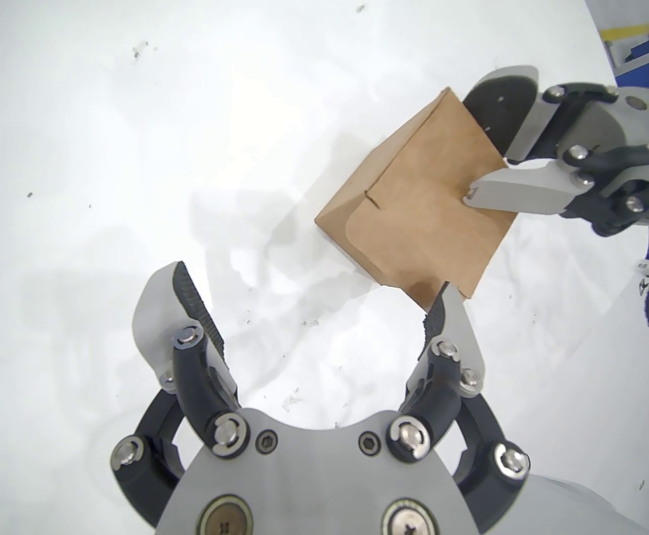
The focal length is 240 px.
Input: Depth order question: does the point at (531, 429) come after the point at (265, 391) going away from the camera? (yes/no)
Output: Yes.
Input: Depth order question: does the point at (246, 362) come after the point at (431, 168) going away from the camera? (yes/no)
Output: Yes.
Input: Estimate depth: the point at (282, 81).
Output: 6.8 in.
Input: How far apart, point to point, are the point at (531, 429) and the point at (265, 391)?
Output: 13.6 in.
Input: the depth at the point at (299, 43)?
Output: 6.9 in.
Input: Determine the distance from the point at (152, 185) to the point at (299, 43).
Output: 6.0 in.
